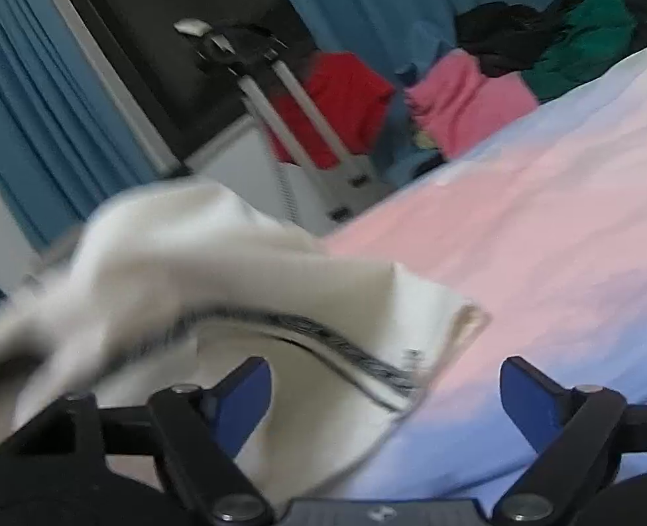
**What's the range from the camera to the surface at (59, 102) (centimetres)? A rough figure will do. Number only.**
175

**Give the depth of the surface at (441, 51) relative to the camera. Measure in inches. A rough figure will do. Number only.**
57

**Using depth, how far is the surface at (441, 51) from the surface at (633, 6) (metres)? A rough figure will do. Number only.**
0.65

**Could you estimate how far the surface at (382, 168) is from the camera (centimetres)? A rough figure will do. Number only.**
151

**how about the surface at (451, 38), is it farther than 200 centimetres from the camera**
no

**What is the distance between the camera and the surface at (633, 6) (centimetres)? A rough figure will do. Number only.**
93

